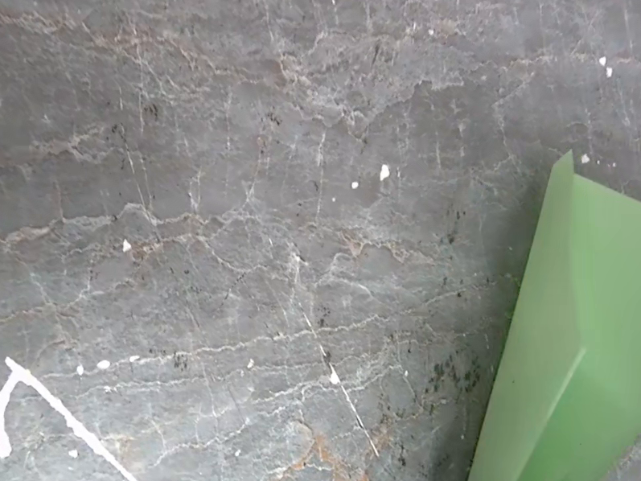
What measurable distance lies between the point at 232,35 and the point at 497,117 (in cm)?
14.0

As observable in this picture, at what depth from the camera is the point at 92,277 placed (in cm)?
15.2

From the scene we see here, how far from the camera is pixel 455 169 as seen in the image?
0.255 metres

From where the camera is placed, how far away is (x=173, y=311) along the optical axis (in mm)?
169

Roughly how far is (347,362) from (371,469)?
0.040 m

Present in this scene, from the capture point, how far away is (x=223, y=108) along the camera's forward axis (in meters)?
0.182

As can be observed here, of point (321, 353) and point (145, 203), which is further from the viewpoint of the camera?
point (321, 353)

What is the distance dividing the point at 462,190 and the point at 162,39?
0.482 feet

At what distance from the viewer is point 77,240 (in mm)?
149

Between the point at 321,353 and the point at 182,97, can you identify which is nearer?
the point at 182,97

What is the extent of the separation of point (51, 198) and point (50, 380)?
0.050 meters

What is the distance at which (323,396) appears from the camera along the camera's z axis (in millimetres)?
207

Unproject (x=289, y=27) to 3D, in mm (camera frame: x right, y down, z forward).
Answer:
(-13, -73, 200)

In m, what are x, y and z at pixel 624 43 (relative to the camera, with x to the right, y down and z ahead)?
(0.159, -0.102, 0.344)

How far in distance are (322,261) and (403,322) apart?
46 mm

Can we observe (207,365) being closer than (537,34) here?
Yes

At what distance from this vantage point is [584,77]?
0.318 meters

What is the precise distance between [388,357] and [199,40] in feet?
0.441

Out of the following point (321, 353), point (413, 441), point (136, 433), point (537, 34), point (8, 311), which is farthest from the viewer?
point (537, 34)

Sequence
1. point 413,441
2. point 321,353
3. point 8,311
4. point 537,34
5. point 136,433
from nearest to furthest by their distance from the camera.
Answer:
point 8,311 < point 136,433 < point 321,353 < point 413,441 < point 537,34

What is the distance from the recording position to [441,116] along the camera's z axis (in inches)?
9.85

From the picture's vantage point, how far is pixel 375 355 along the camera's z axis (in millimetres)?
223

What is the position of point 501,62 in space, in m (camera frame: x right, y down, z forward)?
(0.079, -0.078, 0.276)
